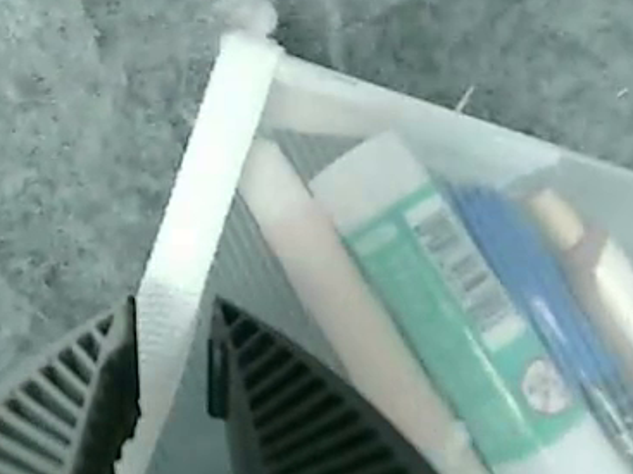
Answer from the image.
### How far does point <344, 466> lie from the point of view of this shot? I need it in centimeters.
9.7 cm.

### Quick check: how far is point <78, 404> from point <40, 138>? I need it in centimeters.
9.9 cm.

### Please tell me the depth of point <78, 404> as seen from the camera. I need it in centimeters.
10.5 cm.

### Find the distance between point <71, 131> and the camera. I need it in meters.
0.185 m.

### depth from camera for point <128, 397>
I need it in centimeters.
11.9 cm.

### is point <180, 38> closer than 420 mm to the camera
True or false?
True.

